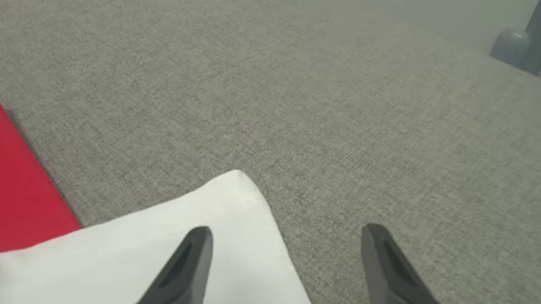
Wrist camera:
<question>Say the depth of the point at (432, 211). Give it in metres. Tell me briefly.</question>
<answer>Close to 0.138 m.</answer>
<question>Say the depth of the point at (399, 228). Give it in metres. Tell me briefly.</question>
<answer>Approximately 0.134 m.</answer>
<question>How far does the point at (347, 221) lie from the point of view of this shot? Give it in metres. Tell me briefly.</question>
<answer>About 0.138 m.</answer>
